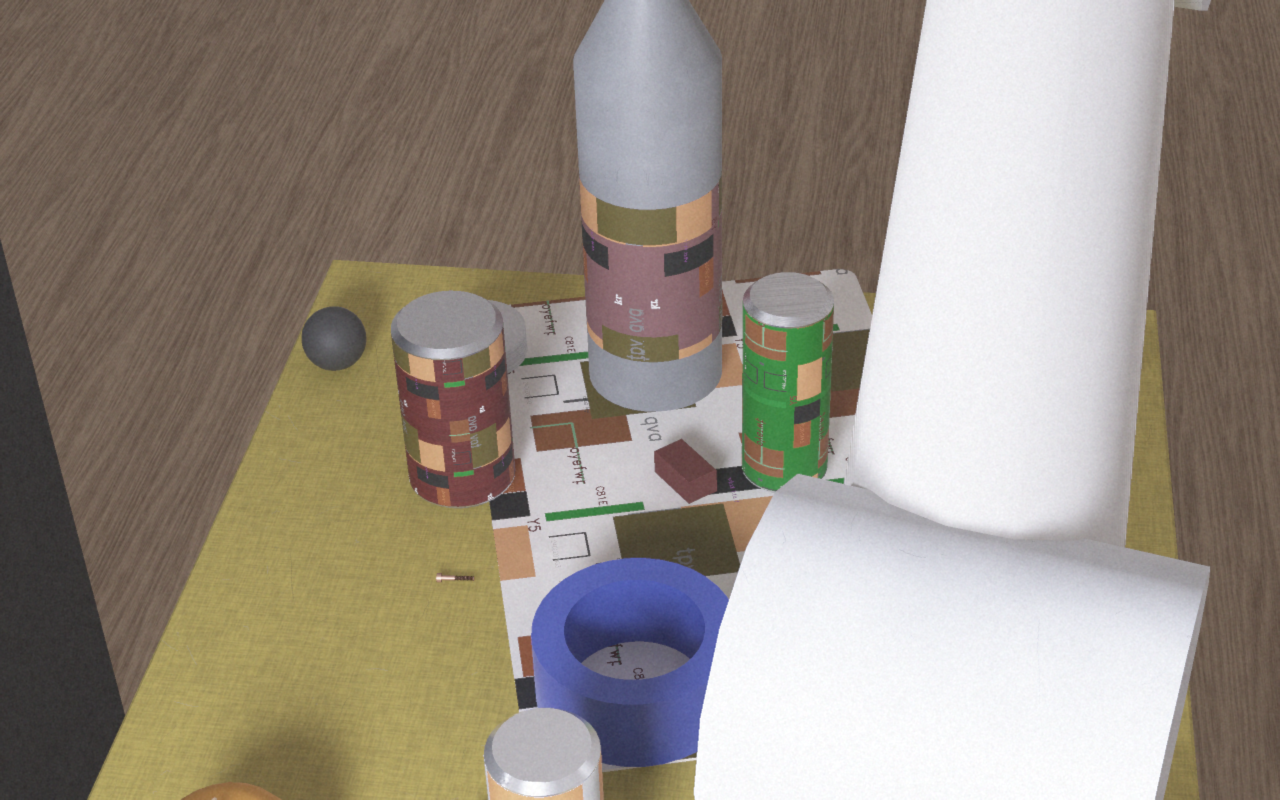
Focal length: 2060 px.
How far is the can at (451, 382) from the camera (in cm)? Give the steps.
Actual size ≈ 13.3 cm
Opposite edges: (444, 291), (462, 507)
Apparent size = √((462 − 444)² + (507 − 291)²) = 217 px
Distance = focal length × actual size / apparent size = 2060 × 13.3 / 217 = 126.3 cm
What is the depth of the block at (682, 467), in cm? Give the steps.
Actual size ≈ 4.1 cm
Opposite edges: (661, 448), (709, 493)
Apparent size = √((709 − 661)² + (493 − 448)²) = 66 px
Distance = focal length × actual size / apparent size = 2060 × 4.1 / 66 = 128.0 cm
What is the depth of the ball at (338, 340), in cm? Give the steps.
Actual size ≈ 4.2 cm
Opposite edges: (305, 324), (362, 352)
Apparent size = √((362 − 305)² + (352 − 324)²) = 64 px
Distance = focal length × actual size / apparent size = 2060 × 4.2 / 64 = 135.2 cm
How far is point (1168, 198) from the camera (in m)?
3.236
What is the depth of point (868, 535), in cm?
54.2
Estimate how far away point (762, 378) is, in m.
1.209
